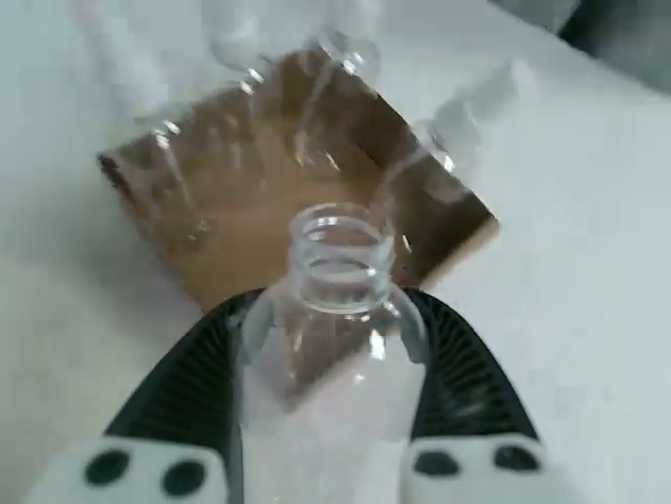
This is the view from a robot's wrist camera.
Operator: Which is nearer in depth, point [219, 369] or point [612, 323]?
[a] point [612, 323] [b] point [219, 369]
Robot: [b] point [219, 369]
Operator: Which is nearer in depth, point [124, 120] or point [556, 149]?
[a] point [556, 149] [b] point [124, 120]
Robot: [b] point [124, 120]
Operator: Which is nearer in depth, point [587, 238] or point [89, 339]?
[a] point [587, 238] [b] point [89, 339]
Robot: [b] point [89, 339]
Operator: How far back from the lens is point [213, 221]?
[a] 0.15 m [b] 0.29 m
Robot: [b] 0.29 m
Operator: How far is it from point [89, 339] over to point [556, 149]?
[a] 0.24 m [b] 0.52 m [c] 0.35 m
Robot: [c] 0.35 m
